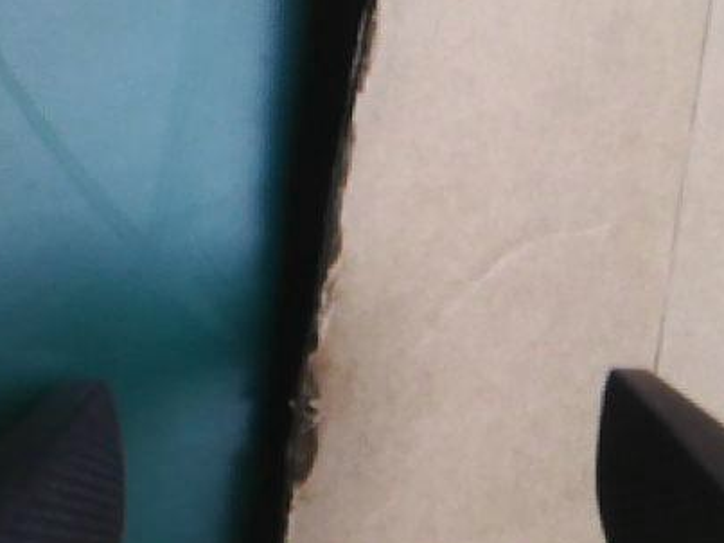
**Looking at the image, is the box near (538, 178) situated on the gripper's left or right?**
The side of the gripper that the box near (538, 178) is on is the right.

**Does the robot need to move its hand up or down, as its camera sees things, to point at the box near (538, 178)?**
Pointing the TCP at the box near (538, 178) means moving it in the image up.

